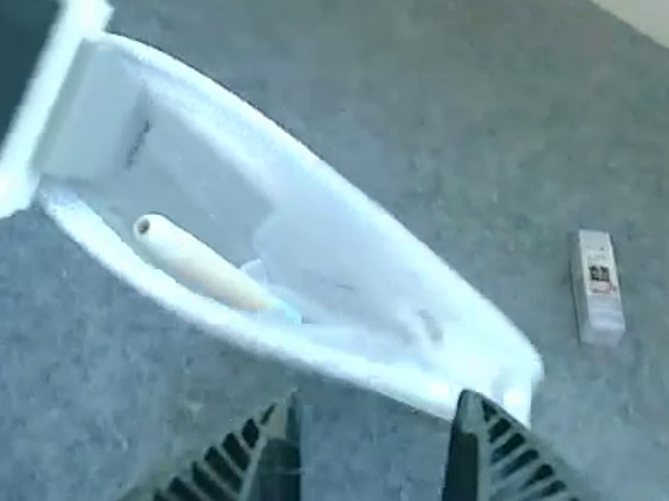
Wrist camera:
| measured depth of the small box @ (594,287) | 35.5 centimeters. |
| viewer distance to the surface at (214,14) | 50.7 centimeters. |
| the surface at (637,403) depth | 32.9 centimeters. |
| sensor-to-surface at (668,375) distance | 33.8 centimeters. |
